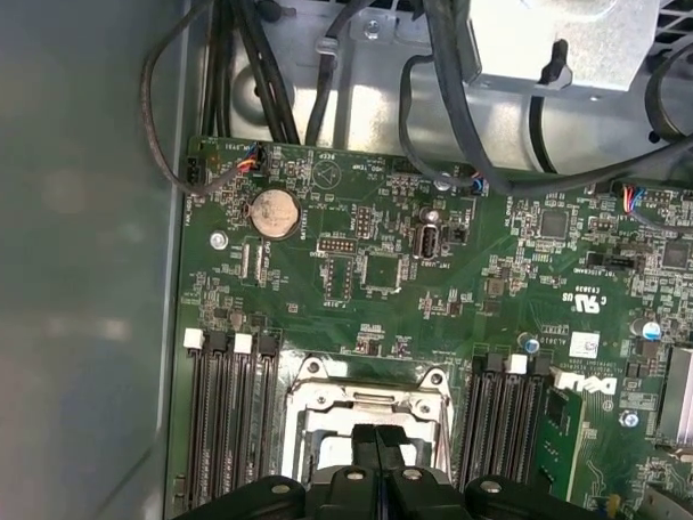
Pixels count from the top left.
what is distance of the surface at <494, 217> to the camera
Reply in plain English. Around 202 mm.
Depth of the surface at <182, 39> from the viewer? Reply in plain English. It's about 181 mm away.
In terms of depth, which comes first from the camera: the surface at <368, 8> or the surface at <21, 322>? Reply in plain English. Looks like the surface at <21, 322>.
